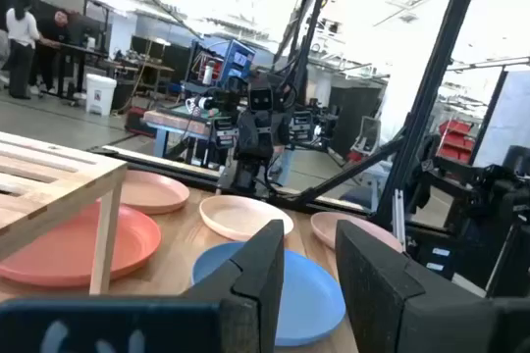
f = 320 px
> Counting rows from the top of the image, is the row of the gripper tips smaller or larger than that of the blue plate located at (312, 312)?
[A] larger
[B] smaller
[B]
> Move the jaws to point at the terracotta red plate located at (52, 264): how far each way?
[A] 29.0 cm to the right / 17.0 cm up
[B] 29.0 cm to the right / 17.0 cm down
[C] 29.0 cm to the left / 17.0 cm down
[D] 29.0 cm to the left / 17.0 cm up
[C]
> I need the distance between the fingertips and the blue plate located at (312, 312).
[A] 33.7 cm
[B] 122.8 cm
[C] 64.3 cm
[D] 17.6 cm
[A]
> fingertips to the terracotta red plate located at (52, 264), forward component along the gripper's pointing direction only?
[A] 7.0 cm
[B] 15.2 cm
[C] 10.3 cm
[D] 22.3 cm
[D]
